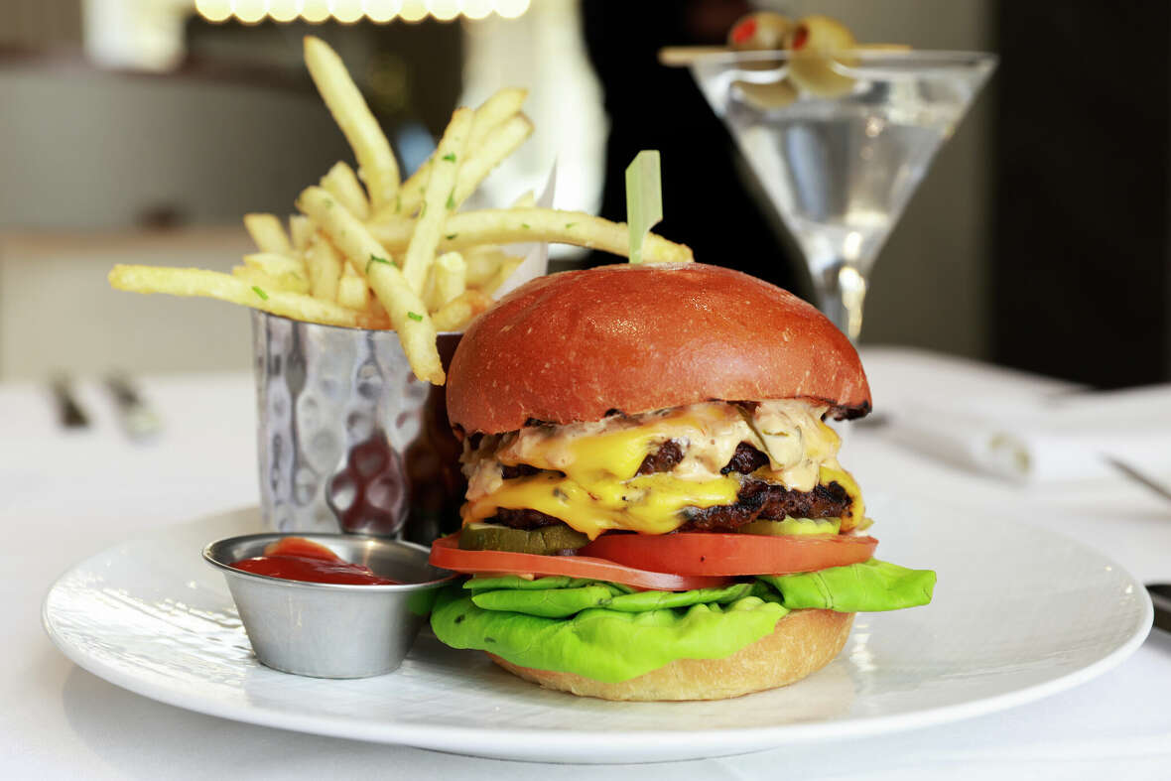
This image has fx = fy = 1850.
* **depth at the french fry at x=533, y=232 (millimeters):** 549
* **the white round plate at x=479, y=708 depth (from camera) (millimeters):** 446
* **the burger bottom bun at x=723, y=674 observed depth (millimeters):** 455
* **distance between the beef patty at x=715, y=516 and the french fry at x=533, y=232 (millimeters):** 120
